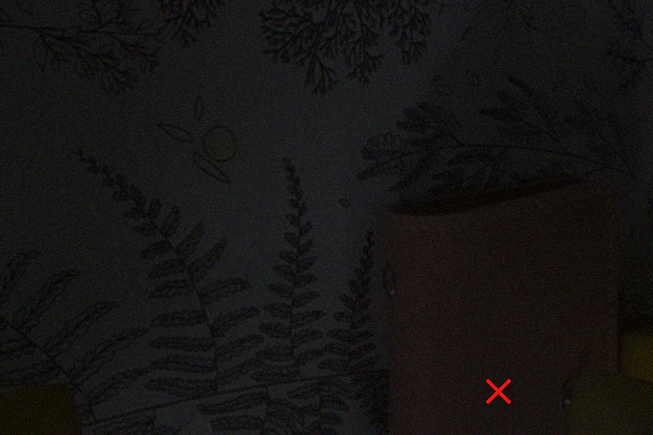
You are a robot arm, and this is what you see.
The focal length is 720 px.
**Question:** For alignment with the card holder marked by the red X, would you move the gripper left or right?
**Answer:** right

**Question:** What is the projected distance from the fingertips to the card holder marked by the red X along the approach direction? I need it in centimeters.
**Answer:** 5.8 cm

